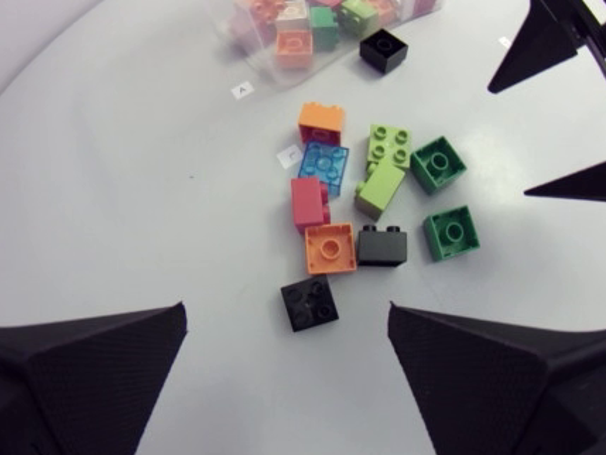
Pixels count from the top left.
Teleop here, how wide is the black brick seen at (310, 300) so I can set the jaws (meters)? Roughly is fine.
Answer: ~0.03m
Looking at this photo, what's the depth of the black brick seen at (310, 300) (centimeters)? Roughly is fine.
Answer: ~20cm
